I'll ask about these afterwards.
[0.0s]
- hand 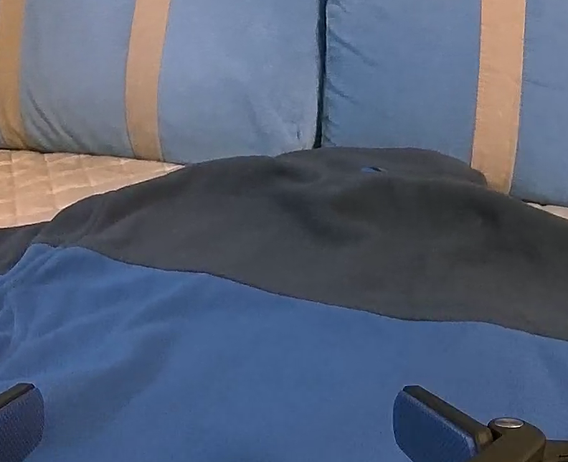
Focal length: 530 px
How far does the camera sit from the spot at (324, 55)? about 20.7 inches
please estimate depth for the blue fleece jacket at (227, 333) about 11.8 inches
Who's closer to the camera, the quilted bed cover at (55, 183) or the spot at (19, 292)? the spot at (19, 292)
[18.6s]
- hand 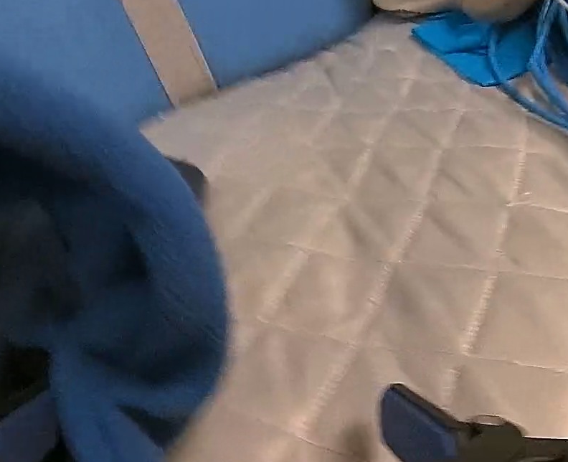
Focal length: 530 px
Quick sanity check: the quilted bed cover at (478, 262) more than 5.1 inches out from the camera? yes
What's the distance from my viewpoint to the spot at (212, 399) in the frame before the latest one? about 10.2 inches
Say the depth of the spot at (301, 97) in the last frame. about 15.2 inches
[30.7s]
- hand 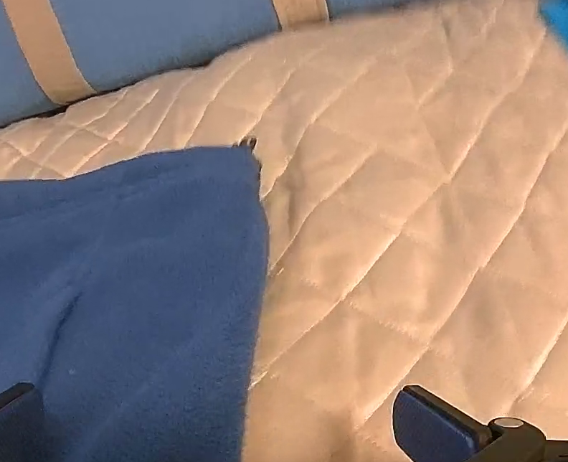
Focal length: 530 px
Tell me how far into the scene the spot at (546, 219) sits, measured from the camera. about 9.1 inches
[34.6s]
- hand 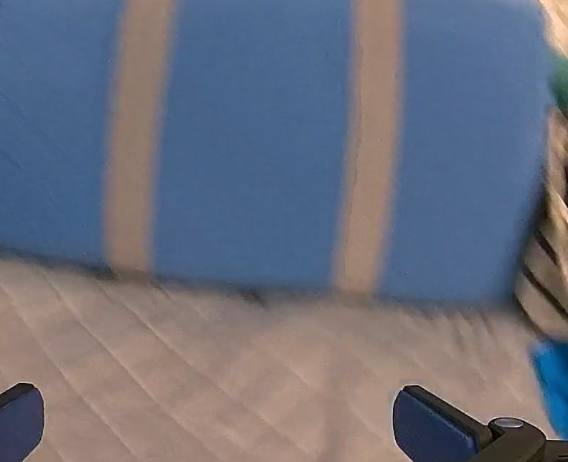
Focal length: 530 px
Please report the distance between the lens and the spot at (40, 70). about 16.9 inches
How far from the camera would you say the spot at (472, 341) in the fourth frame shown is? about 19.0 inches
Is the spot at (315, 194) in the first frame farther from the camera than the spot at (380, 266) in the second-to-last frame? yes
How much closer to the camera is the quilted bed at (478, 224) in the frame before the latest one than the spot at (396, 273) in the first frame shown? 4.3 inches
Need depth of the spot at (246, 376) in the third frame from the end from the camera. about 8.2 inches
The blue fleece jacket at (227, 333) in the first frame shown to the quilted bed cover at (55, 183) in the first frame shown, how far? about 14.8 inches
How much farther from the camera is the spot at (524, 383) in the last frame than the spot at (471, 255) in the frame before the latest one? 8.3 inches
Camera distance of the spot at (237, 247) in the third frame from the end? about 10.8 inches
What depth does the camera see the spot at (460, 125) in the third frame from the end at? about 11.8 inches
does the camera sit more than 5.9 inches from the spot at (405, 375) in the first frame yes
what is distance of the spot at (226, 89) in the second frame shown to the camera about 16.9 inches
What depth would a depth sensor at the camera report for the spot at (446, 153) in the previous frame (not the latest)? about 10.8 inches
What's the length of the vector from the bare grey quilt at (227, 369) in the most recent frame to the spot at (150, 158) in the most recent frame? about 7.4 inches
